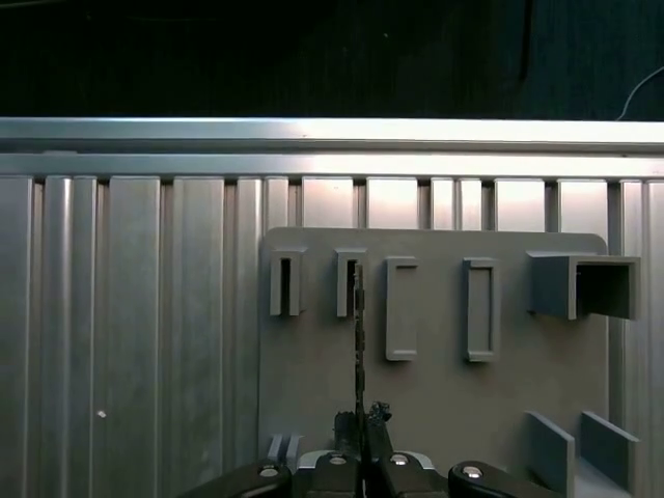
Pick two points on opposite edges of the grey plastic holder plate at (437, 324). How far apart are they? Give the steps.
Actual size ≈ 20.5 cm
Edges: (260, 347), (605, 354)
Size in pixels = √((605 − 260)² + (354 − 347)²) = 345 px
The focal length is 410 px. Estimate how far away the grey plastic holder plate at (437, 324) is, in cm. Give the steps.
Depth = focal length × actual size ÷ size in pixels = 410 × 20.5 ÷ 345 = 24.4 cm
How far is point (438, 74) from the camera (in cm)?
102.5
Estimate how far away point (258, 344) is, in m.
0.246
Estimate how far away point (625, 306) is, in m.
0.210
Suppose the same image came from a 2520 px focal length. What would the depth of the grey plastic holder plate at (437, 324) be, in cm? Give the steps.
Depth = focal length × actual size ÷ size in pixels = 2520 × 20.5 ÷ 345 = 149.7 cm
